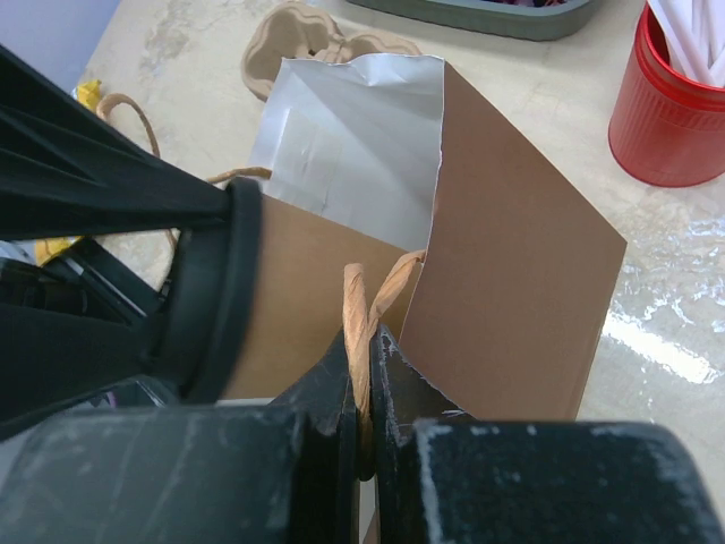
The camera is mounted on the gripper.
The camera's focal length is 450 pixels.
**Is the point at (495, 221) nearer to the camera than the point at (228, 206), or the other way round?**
The point at (228, 206)

